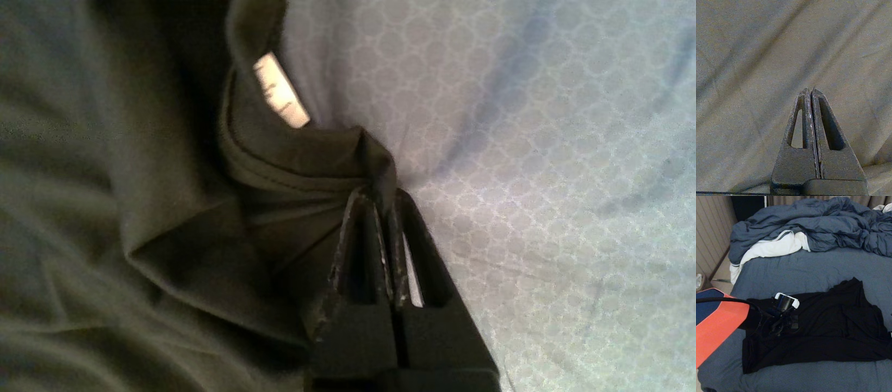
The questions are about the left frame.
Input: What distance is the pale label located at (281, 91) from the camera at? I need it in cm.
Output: ~10.5 centimeters.
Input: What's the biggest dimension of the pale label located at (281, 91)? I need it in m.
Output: ~0.023 meters.
